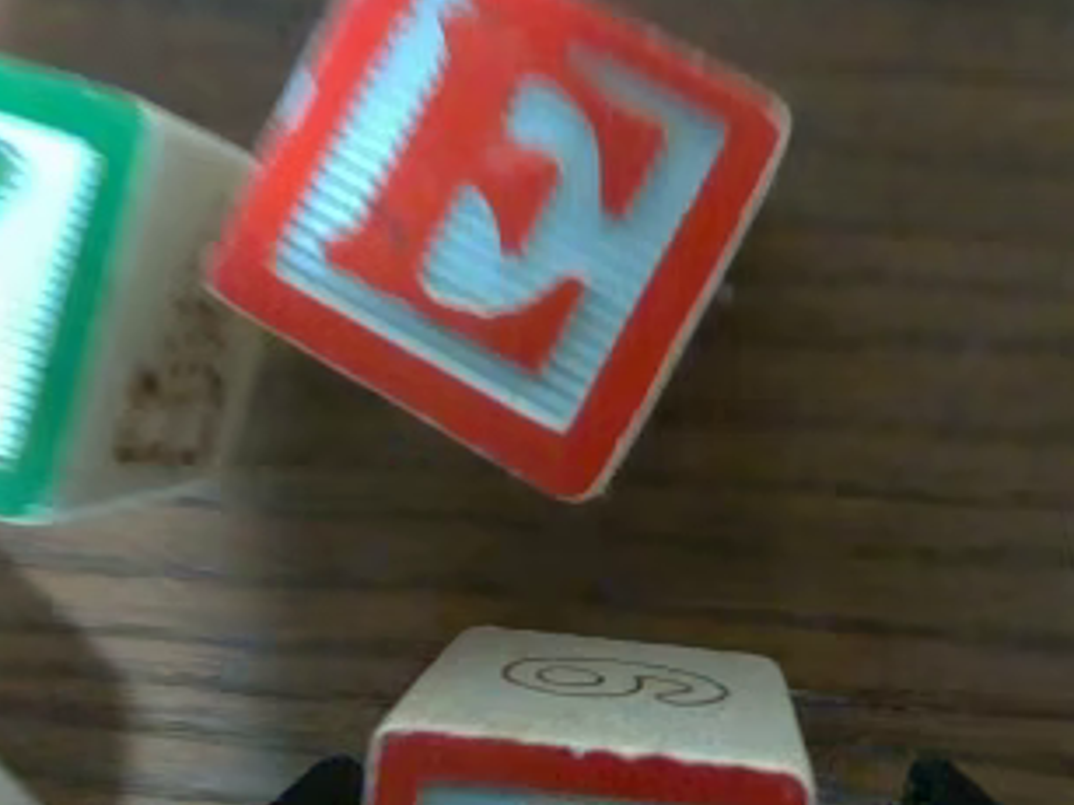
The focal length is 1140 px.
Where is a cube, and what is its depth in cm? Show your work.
Position in the image: (491, 218)
Edges: (292, 99), (698, 311)
Size in the image = √((698 - 292)² + (311 - 99)²) = 458 px
Real size ≈ 3.0 cm
Depth = focal length · real size / size in the image = 1140 · 3.0 / 458 = 7.5 cm
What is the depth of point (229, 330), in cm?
9.6
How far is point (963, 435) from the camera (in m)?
0.102
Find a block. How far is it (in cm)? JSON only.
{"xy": [592, 785], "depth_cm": 7.4}
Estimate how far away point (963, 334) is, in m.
0.102
